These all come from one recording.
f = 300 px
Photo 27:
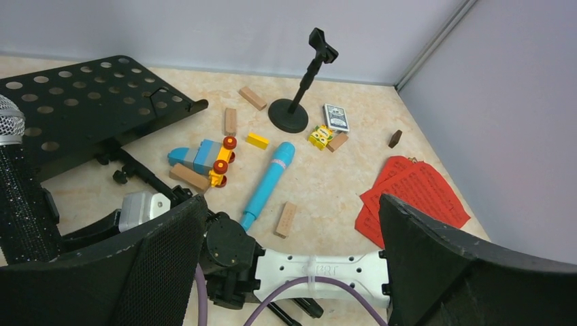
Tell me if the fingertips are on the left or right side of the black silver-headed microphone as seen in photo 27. Right
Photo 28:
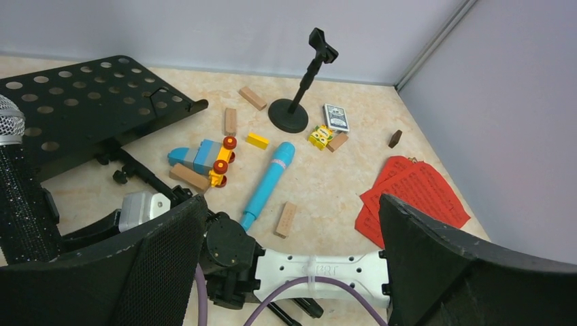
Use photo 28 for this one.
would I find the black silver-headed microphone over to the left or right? Left
